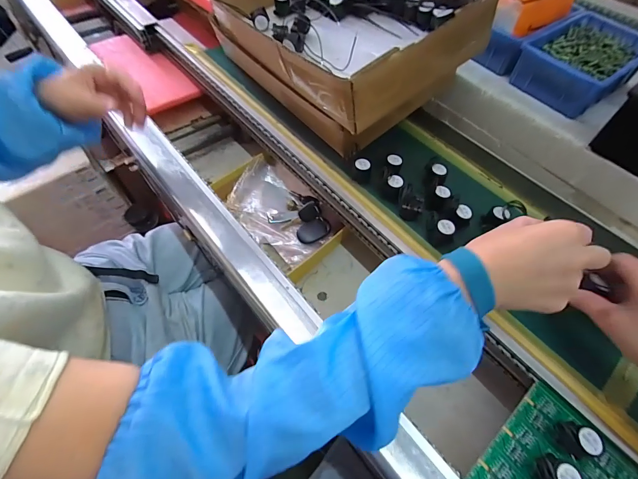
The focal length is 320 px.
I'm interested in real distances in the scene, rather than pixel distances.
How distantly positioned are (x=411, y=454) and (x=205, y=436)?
0.19m

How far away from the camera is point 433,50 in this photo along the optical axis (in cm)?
36.7

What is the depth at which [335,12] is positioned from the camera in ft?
1.75

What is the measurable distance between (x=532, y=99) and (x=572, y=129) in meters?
0.08

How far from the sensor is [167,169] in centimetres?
46.7

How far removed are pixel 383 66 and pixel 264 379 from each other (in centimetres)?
32.6

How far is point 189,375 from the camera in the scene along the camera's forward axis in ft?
0.69

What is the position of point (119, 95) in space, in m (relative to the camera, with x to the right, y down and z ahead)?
(-0.251, -0.182, 0.421)

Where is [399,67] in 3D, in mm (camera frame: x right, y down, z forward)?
(91, -191, 357)

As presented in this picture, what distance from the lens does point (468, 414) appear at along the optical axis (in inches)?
15.55

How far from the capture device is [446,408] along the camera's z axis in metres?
0.40

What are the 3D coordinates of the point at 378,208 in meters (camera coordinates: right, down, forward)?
(0.082, -0.042, 0.431)

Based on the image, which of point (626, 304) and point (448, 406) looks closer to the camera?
point (626, 304)

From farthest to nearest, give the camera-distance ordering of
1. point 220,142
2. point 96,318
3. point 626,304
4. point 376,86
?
1. point 220,142
2. point 96,318
3. point 376,86
4. point 626,304

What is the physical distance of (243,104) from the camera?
0.57 m

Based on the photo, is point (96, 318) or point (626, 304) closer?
point (626, 304)

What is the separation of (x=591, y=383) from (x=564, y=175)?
1.054 ft

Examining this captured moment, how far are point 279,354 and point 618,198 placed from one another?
20.64 inches

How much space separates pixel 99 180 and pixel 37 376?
2.712 feet

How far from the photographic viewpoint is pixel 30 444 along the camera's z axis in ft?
0.55

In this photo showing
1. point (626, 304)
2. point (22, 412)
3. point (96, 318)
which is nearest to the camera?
point (22, 412)

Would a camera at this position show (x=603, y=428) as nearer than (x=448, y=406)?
Yes

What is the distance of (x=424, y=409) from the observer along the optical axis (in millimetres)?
395
